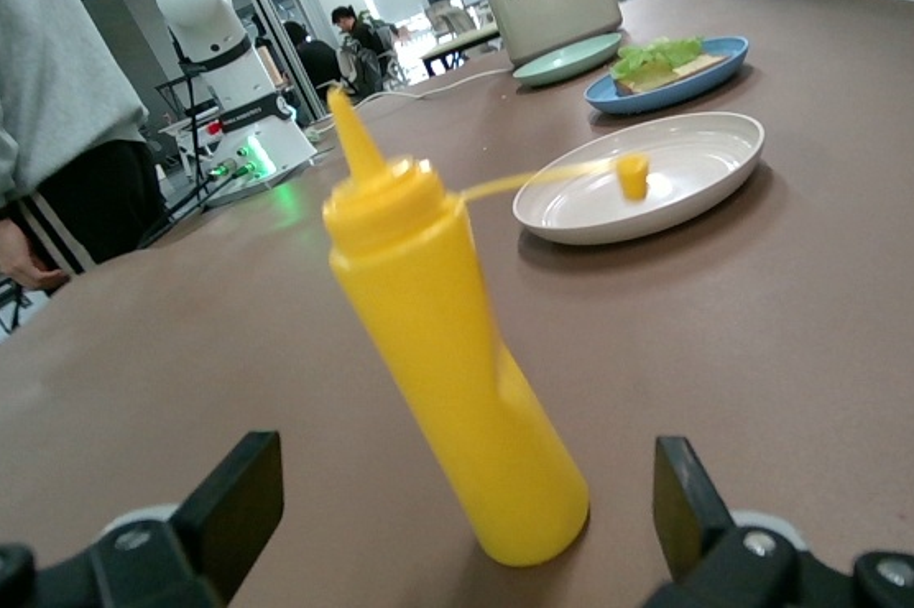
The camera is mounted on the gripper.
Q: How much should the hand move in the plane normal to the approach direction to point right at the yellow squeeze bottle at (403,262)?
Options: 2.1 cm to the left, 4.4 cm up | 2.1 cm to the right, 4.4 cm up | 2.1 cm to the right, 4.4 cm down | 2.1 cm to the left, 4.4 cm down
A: 2.1 cm to the left, 4.4 cm up
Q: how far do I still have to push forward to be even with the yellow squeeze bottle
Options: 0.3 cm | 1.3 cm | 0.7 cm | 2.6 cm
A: 2.6 cm
